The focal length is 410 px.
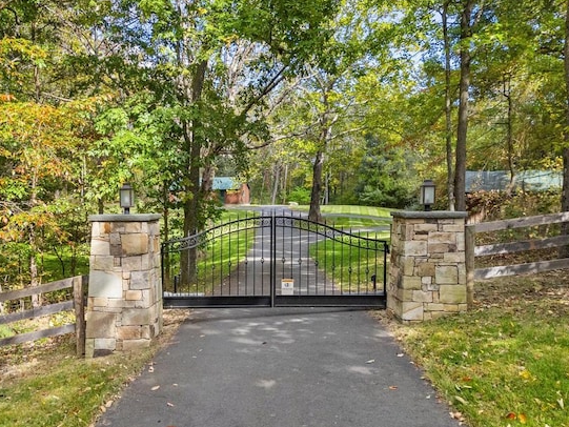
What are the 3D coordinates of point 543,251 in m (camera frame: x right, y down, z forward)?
(5.24, 0.78, 8.69)

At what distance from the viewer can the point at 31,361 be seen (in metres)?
5.40

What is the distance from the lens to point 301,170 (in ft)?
74.6

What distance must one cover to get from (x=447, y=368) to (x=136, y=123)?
6310 mm

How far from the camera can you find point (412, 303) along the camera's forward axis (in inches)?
228

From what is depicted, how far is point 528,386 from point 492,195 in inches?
490

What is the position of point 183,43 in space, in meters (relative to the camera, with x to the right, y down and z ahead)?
(-2.11, -3.55, 8.58)

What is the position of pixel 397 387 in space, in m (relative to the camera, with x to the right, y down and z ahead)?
(1.08, 1.68, 4.05)

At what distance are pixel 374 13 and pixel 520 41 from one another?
860 cm

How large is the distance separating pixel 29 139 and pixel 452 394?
22.6 ft

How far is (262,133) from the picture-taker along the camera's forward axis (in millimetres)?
9855

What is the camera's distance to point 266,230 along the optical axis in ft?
71.9

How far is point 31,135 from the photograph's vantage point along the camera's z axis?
6364mm

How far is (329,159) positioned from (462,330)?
48.7 ft

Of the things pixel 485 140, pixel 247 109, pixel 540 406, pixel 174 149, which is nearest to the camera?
pixel 540 406

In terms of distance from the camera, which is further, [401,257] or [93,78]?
[93,78]

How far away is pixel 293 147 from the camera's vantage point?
1687cm

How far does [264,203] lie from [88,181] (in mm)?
38600

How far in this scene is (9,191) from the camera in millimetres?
6948

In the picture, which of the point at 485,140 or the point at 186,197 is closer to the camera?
the point at 186,197

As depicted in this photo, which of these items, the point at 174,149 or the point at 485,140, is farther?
the point at 485,140

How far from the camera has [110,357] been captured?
16.1ft

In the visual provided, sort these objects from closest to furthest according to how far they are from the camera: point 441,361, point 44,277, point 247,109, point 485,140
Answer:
point 441,361, point 247,109, point 44,277, point 485,140
